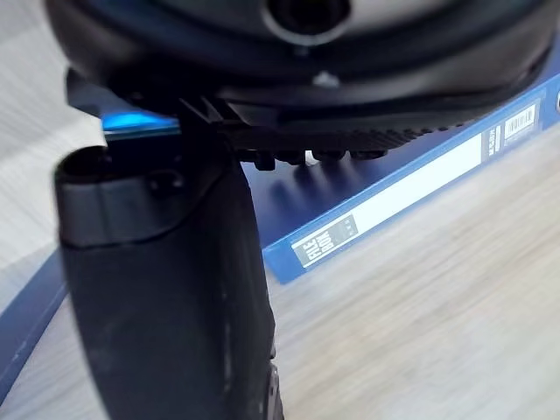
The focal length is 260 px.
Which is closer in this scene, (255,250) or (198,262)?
(198,262)

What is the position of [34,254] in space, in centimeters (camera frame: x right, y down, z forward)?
(-31.4, 5.0, 32.8)

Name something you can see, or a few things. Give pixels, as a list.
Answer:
- flat blue rectangular folder (421, 183)

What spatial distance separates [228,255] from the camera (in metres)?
0.051

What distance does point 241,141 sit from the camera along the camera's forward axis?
75 mm

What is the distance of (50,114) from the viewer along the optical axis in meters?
0.281

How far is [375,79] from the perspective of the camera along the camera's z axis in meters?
0.045

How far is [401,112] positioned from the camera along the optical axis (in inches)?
2.00

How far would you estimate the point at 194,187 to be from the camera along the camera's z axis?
0.041 meters

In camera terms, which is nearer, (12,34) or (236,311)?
(236,311)

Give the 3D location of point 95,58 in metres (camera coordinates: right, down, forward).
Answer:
(-0.032, -0.027, 0.045)

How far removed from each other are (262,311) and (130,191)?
4.5 cm

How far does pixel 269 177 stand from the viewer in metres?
0.147

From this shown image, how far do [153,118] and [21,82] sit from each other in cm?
34.1

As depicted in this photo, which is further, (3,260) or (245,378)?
(3,260)

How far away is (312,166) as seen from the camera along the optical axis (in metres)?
0.145

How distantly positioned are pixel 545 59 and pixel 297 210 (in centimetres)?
9.9

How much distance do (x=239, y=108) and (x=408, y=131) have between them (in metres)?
0.038
